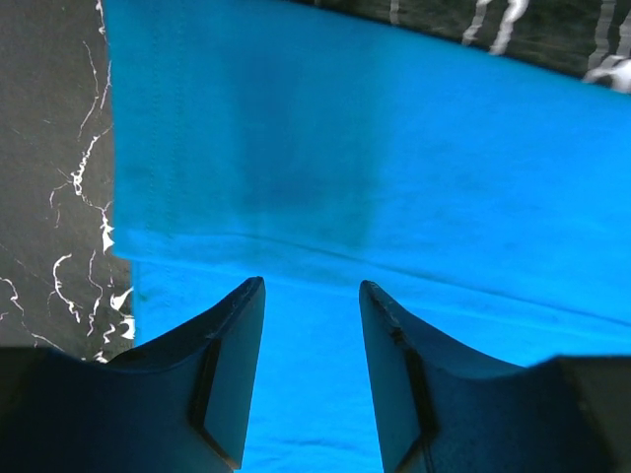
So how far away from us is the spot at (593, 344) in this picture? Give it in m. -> 0.211m.
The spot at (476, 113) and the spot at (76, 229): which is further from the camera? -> The spot at (76, 229).
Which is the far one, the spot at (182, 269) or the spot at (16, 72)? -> The spot at (182, 269).
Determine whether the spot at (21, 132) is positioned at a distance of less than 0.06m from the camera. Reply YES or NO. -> NO.
